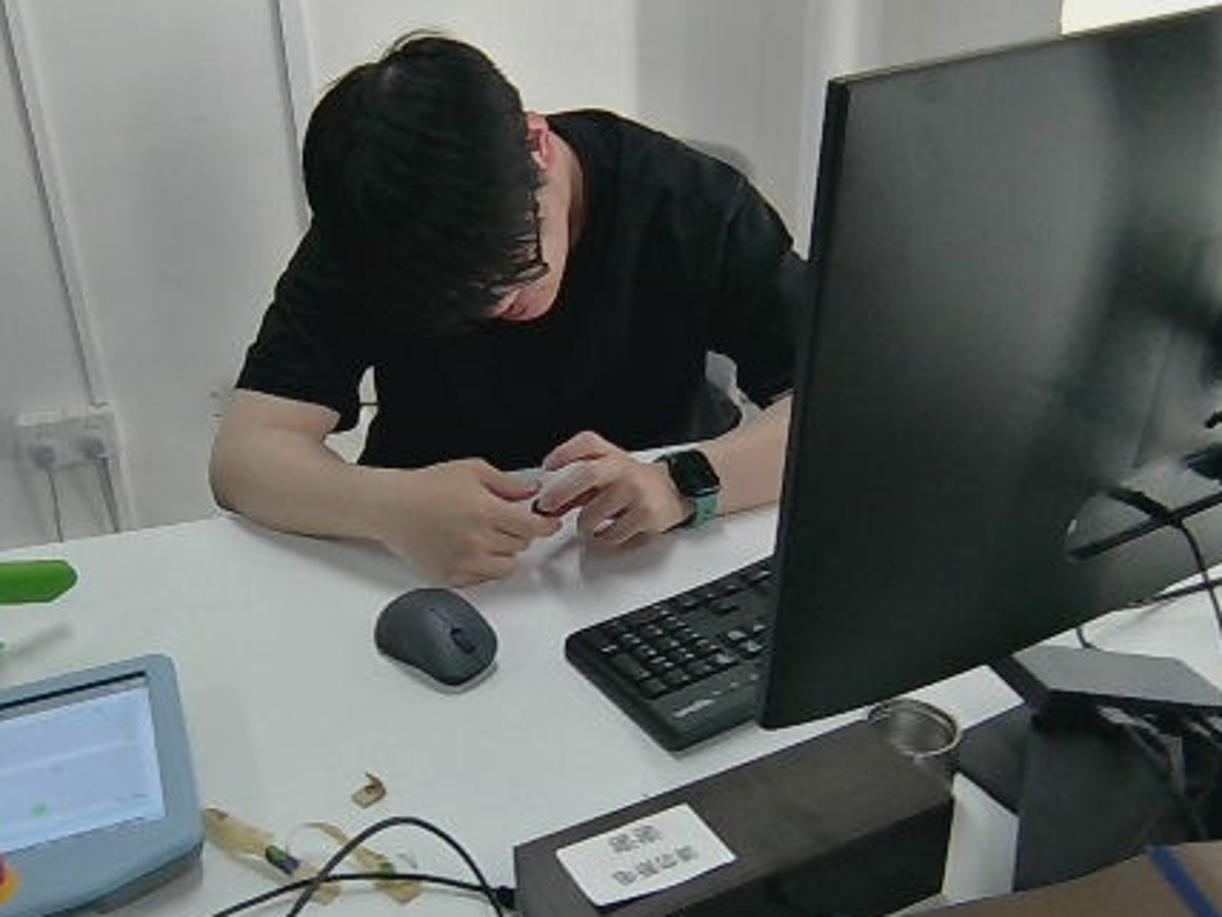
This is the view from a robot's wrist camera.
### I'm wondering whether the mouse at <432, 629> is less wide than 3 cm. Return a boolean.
False

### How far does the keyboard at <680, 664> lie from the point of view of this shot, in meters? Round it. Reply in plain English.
The z-distance from the camera to the keyboard at <680, 664> is 0.92 m.

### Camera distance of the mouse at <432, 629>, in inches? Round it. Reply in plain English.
Measured from the camera, the mouse at <432, 629> is 38 in away.

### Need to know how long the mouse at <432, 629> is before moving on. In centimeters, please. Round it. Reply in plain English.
The longest side of the mouse at <432, 629> is approximately 9 cm.

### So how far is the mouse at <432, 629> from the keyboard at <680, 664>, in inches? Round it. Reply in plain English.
Taking depth into account, the mouse at <432, 629> and the keyboard at <680, 664> are 7 in apart.

